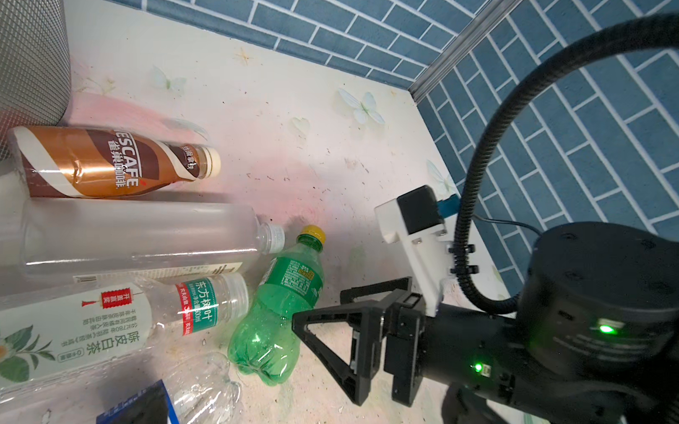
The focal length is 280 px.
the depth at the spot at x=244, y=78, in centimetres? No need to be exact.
44 centimetres.
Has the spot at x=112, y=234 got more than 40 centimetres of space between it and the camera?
No.
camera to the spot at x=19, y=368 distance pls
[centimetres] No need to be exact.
13 centimetres.
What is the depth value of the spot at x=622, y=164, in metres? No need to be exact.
0.56 metres.
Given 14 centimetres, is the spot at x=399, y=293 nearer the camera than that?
No.
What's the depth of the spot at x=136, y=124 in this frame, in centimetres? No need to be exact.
30 centimetres.
